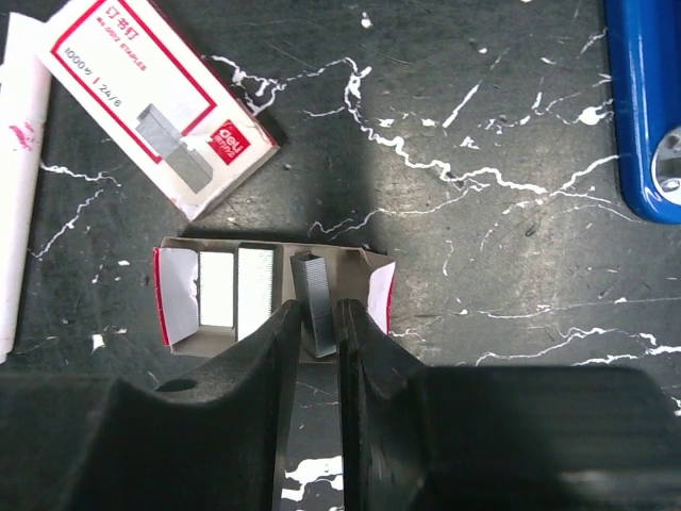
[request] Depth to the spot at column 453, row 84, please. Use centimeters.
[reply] 13.9 centimeters.
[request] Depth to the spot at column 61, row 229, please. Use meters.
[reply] 0.151 meters.
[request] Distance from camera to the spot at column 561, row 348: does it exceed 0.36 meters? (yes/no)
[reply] No.
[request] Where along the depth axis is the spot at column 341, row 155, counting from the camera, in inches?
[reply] 5.7 inches.
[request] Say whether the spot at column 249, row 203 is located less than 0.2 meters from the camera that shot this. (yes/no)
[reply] Yes.
